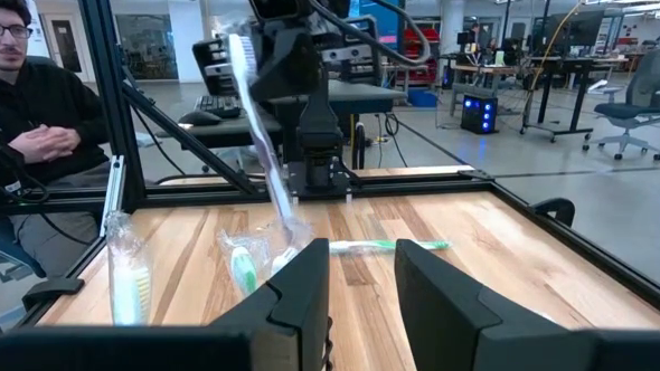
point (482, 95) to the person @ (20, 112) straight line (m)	4.8
